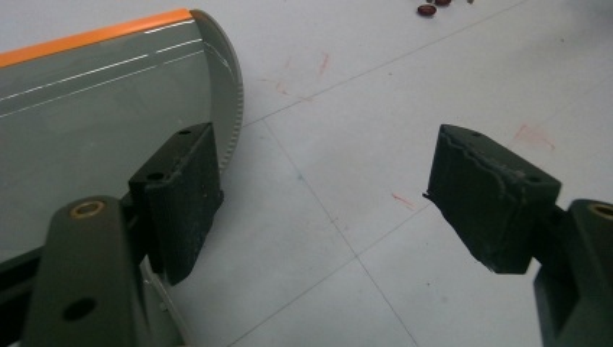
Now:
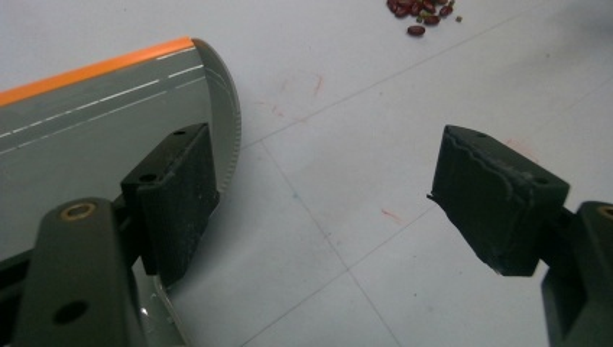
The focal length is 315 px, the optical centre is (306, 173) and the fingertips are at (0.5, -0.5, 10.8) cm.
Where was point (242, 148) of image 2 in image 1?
[243, 126]
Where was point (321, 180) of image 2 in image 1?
[328, 161]
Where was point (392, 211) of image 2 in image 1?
[403, 196]
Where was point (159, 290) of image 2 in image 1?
[153, 277]
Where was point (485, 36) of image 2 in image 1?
[497, 19]
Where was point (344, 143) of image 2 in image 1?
[352, 124]
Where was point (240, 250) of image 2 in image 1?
[242, 235]
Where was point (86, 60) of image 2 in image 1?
[70, 29]
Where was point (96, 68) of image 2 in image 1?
[78, 39]
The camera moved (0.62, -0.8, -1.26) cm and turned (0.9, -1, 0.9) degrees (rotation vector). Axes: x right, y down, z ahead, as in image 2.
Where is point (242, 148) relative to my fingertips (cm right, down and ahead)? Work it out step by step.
Match in image 1: (243, 126)
Lens distortion: small
Without the rotation = (243, 126) rotated by (-0.9, 1, -0.9) degrees = (248, 132)
Disparity in y = 132 - 148 = -16 px
Pixels from centre = 132 - 173 = -41 px
Depth = (focal length * move down - pixels from centre * move ahead) / disparity = (315 * (-0.8) - (-41) * (-1.26)) / (-16) = (-252 - 51.66) / (-16) = -303.66 / (-16) = 19.0 cm
Right of the camera = (x - centre x) * depth / focal length = (242 - 306) * 19.0 / 315 = -3.9 cm
Down from the camera = (y - centre y) * depth / focal length = (148 - 173) * 19.0 / 315 = -1.5 cm
From the fingertips = (right, down, depth) - fingertips = (-3.9, -1.5, 19.0) - (0.5, -0.5, 10.8) = (-4.4, -1.0, 8.2) cm
Would closing now pinch that exact spot? no
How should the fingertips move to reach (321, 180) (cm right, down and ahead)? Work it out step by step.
Match in image 1: (328, 161)
Lens distortion: small
Without the rotation = (328, 161) rotated by (-0.9, 1, -0.9) degrees = (333, 166)
Disparity in y = 166 - 180 = -14 px
Pixels from centre = 166 - 173 = -7 px
Depth = (focal length * move down - pixels from centre * move ahead) / disparity = (315 * (-0.8) - (-7) * (-1.26)) / (-14) = (-252 - 8.82) / (-14) = -260.82 / (-14) = 18.6 cm
Right of the camera = (x - centre x) * depth / focal length = (321 - 306) * 18.6 / 315 = 0.9 cm
Down from the camera = (y - centre y) * depth / focal length = (180 - 173) * 18.6 / 315 = 0.4 cm
From the fingertips = (right, down, depth) - fingertips = (0.9, 0.4, 18.6) - (0.5, -0.5, 10.8) = (0.4, 0.9, 7.8) cm
Would closing now pinch that exact spot? no
